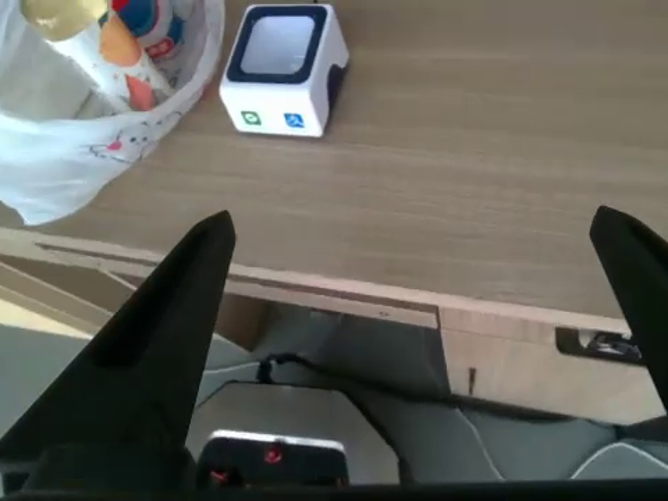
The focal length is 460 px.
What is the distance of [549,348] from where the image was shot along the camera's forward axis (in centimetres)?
51.1

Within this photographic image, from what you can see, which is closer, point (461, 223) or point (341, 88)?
point (461, 223)

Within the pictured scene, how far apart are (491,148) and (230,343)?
89.4 cm

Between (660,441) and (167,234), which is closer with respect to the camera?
(167,234)

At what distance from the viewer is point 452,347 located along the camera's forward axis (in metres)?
0.595

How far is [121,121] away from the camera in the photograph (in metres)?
0.424

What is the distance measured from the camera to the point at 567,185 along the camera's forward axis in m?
0.373

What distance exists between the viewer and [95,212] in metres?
0.473

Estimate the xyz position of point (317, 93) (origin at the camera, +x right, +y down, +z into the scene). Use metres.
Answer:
(-0.014, -0.146, 0.424)

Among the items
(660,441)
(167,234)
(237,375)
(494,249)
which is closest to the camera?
(494,249)

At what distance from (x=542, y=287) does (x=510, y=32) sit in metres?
0.297

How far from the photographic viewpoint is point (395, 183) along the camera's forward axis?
1.349ft

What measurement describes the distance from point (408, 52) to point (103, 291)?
88.8 centimetres

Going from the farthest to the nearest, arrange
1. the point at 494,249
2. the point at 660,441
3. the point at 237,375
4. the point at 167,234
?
1. the point at 237,375
2. the point at 660,441
3. the point at 167,234
4. the point at 494,249

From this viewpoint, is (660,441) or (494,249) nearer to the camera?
(494,249)

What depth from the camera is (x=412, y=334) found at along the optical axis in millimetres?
1084

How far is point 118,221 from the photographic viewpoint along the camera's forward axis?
461 millimetres

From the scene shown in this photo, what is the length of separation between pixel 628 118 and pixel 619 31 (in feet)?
0.398

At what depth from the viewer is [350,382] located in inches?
41.89

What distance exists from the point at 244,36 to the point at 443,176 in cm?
23.8

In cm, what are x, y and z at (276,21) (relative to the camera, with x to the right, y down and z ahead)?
(-5.5, -22.4, 44.8)

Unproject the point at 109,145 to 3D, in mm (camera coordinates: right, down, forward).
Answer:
(-208, -98, 442)

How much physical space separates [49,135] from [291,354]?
813 millimetres
